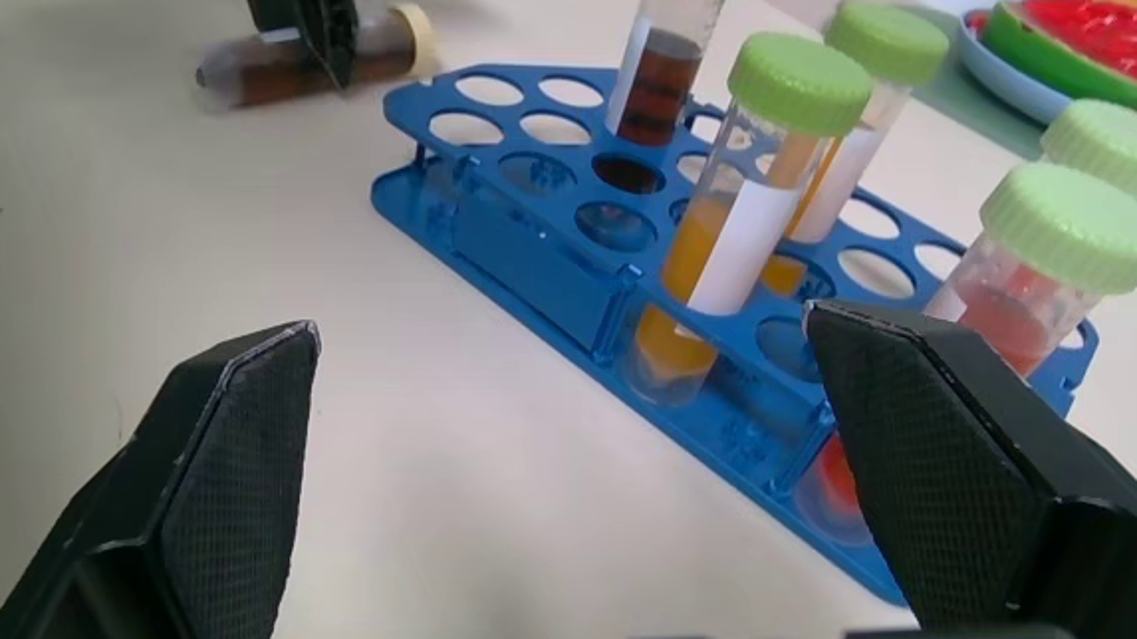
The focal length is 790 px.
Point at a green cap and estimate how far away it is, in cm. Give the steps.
Position in the image: (794, 80)
Edge pixels: (739, 57), (860, 112)
Apparent size = sqrt((860 - 739)**2 + (112 - 57)**2) = 133 px
Real size ~ 3.2 cm
Depth = focal length * real size / apparent size = 790 * 3.2 / 133 = 19.0 cm
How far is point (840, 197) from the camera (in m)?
0.26
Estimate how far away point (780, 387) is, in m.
0.22
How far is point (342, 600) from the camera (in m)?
0.19
